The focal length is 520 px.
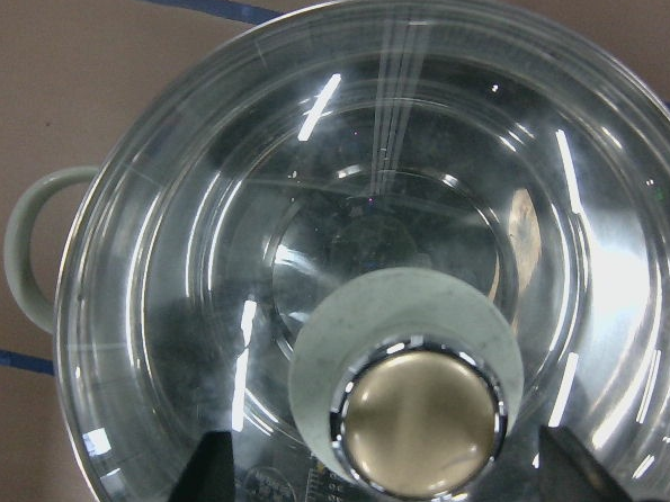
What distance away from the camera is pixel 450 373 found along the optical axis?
4.96 inches

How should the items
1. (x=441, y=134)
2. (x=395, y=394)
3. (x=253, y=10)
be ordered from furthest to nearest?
1. (x=253, y=10)
2. (x=441, y=134)
3. (x=395, y=394)

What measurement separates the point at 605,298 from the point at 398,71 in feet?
0.446

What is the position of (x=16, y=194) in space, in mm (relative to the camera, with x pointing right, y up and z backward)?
(-194, 35, -321)

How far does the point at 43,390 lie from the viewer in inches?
13.36

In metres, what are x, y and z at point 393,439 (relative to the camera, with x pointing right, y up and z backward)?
(0.014, -0.046, -0.127)

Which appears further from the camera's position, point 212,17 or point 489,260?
point 212,17

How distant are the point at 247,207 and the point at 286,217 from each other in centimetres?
2.4

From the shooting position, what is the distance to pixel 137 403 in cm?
20.5

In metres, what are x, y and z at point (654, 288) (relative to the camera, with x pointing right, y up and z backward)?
(0.128, -0.015, -0.206)

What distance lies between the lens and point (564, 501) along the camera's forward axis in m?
0.128

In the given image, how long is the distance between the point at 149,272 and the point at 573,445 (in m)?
0.158

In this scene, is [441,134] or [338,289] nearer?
[338,289]

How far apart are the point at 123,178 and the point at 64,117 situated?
0.166 m

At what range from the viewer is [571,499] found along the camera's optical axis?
12.4cm

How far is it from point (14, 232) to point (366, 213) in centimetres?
16.0

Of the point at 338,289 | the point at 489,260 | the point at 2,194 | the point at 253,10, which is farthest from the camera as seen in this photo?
the point at 2,194

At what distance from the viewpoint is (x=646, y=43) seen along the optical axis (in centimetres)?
29.4

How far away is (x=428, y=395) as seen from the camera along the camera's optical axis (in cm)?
12.6

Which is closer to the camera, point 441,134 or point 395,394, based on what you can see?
point 395,394

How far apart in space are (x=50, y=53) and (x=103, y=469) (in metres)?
0.242

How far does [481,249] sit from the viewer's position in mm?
280

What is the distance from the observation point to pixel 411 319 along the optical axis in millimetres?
148
